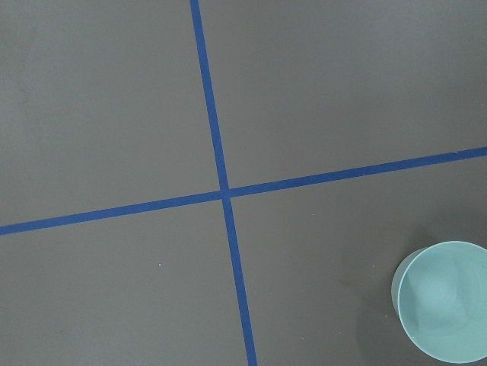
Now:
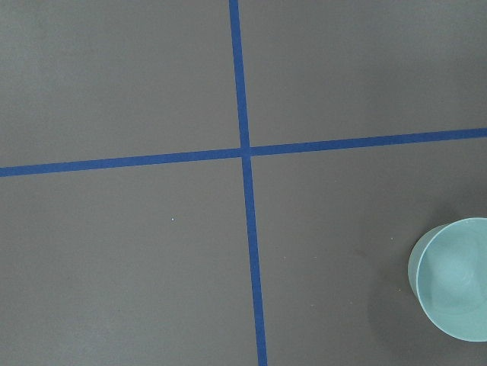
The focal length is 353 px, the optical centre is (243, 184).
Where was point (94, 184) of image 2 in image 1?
[82, 237]
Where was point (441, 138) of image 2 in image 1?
[410, 166]
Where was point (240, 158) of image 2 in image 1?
[220, 201]
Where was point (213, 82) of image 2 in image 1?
[189, 131]
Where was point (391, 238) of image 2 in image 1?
[372, 266]
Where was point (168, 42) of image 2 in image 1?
[144, 96]
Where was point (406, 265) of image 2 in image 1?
[390, 291]
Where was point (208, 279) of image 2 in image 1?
[198, 321]
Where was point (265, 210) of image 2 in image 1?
[249, 248]
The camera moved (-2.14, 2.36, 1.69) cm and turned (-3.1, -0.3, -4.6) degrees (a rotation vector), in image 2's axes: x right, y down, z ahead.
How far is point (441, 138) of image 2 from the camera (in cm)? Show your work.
In image 1: (410, 166)
Lens distortion: small
With the camera's turn undone = (410, 166) rotated by (3.1, 0.3, 4.6) degrees = (414, 160)
Parallax in x = 414 - 441 = -27 px
Pixels from centre = 414 - 243 = 171 px
Depth = (focal length * move right - pixels from centre * move ahead) / parallax = (353 * (-2.14) - 171 * 1.69) / (-27) = (-755.42 - 288.99) / (-27) = -1044.41 / (-27) = 38.7 cm
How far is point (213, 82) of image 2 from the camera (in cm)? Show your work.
In image 1: (189, 131)
Lens distortion: small
With the camera's turn undone = (189, 131) rotated by (3.1, 0.3, 4.6) degrees = (196, 107)
Parallax in y = 107 - 82 = 25 px
Pixels from centre = 107 - 184 = -77 px
Depth = (focal length * move down - pixels from centre * move ahead) / parallax = (353 * 2.36 - (-77) * 1.69) / 25 = (833.08 - (-130.13)) / 25 = 963.21 / 25 = 38.5 cm
